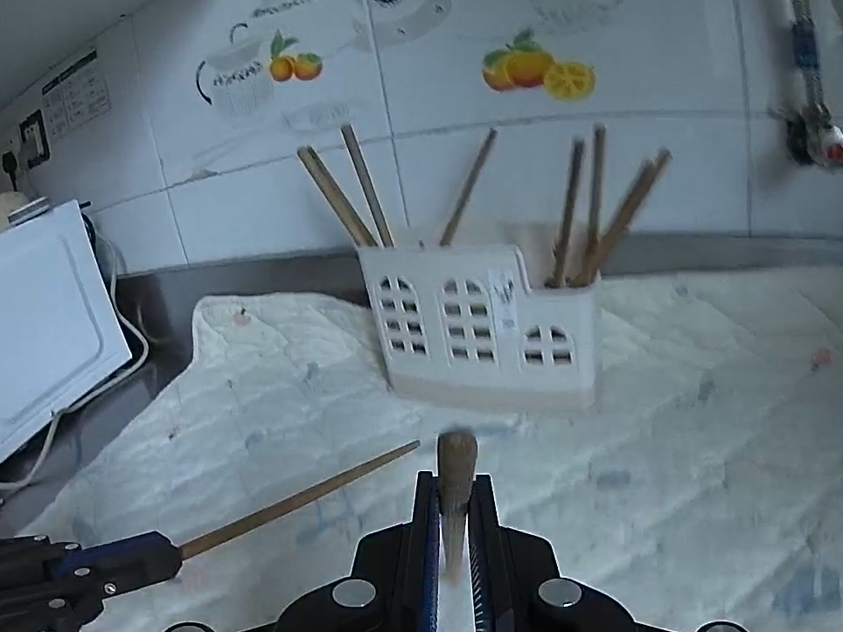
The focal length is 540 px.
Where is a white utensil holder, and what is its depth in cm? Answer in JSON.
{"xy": [470, 322], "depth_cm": 42.2}
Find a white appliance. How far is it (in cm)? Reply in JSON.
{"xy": [8, 330], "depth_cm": 48.8}
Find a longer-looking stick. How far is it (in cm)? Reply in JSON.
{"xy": [323, 488], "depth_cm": 39.1}
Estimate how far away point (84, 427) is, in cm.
57.7
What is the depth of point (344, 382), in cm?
53.5
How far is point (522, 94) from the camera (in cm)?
43.7
